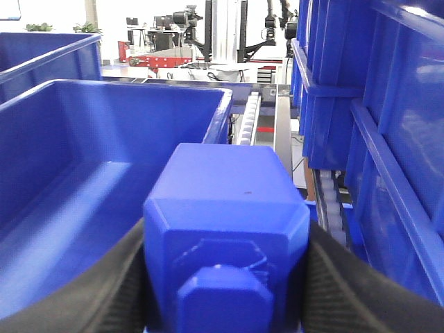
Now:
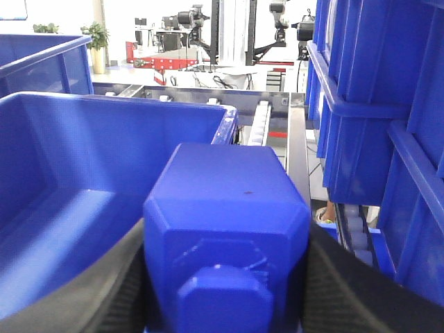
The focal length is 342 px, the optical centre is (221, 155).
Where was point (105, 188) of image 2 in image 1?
[124, 159]
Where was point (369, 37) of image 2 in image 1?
[334, 33]
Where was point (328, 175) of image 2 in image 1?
[306, 145]
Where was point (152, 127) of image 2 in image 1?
[164, 107]
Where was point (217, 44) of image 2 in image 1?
[210, 43]
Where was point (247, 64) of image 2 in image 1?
[239, 61]
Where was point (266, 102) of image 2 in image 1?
[257, 92]
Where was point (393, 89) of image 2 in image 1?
[354, 74]
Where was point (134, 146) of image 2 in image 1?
[149, 123]
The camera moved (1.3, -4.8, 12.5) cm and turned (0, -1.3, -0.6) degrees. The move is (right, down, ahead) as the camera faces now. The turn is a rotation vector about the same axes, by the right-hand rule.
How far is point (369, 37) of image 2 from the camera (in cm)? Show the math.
In image 1: (334, 33)
Lens distortion: small
Corrected for the turn = (334, 33) rotated by (0, 1.3, 0.6) degrees = (344, 33)
Parallax in x = 344 - 369 = -25 px
Pixels from centre = 344 - 221 = 123 px
Depth = (focal length * move right - pixels from centre * move ahead) / parallax = (342 * 1.3 - 123 * 12.5) / (-25) = (444.6 - 1537.5) / (-25) = -1092.9 / (-25) = 43.7 cm
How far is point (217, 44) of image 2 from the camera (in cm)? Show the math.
In image 1: (210, 43)
Lens distortion: small
Corrected for the turn = (210, 43) rotated by (0, 1.3, 0.6) degrees = (219, 43)
Parallax in x = 219 - 217 = 2 px, too small to triangulate
Depth by eye ~ 228.3 cm
